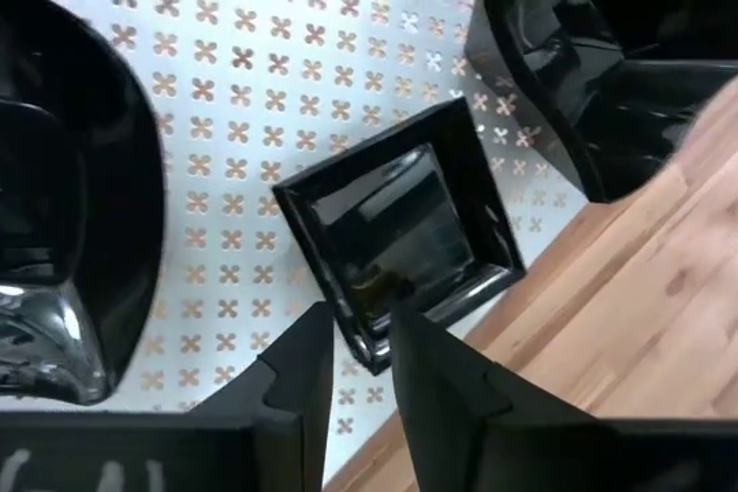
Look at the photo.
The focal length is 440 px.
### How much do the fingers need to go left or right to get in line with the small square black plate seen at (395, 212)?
1.0 cm to the right

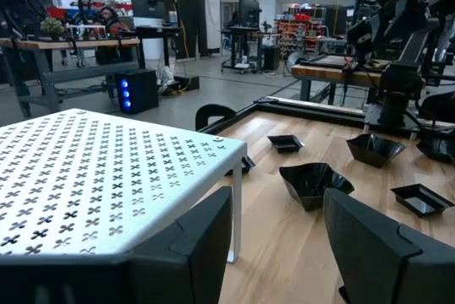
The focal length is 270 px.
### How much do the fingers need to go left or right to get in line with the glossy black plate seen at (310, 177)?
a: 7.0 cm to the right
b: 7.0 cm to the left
a

